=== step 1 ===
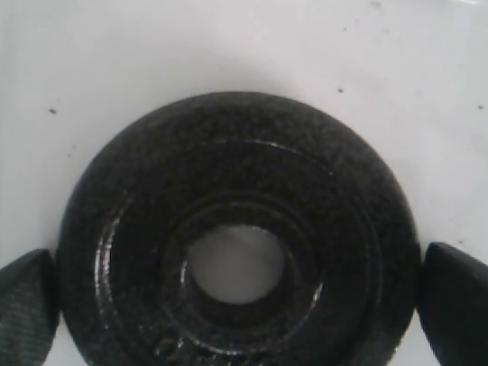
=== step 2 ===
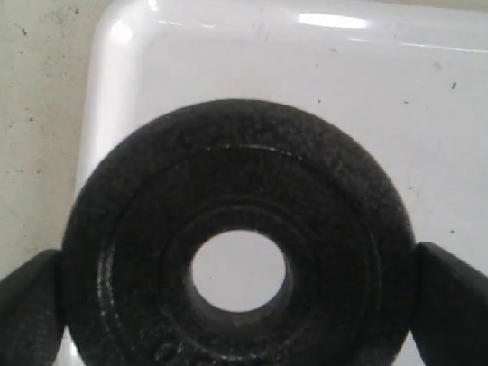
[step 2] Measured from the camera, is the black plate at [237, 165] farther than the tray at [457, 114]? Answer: no
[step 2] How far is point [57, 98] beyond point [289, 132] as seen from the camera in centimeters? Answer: 11.1
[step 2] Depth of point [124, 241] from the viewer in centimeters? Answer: 10.0
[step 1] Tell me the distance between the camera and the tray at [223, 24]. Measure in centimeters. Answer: 9.5
